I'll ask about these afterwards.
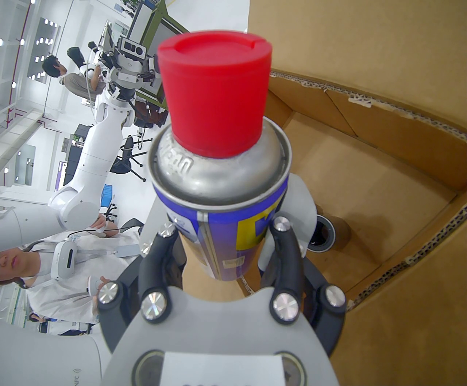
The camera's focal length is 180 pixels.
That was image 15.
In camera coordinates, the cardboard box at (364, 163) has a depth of 25.6 cm.
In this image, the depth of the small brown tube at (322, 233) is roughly 23.2 cm.
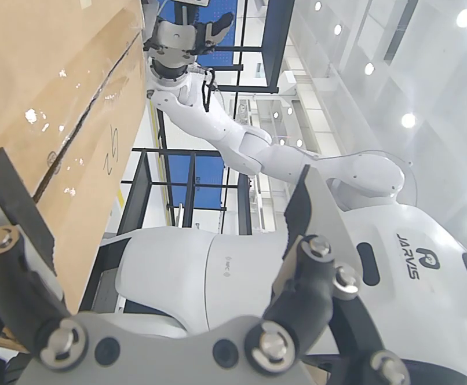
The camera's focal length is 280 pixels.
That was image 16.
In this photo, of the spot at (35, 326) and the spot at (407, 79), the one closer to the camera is the spot at (35, 326).
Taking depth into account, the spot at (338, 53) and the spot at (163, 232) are 575.5 cm apart.
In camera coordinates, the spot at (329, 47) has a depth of 544.1 cm.
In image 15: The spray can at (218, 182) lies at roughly 6.4 cm from the camera.
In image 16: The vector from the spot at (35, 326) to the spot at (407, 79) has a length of 548.4 cm.
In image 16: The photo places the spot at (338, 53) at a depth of 529.4 cm.
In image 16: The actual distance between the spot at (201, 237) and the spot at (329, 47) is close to 592.8 cm.
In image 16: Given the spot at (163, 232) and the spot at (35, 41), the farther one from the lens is the spot at (163, 232).
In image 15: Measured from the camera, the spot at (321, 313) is 6.3 cm away.
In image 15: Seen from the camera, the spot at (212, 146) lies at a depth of 6.0 cm.
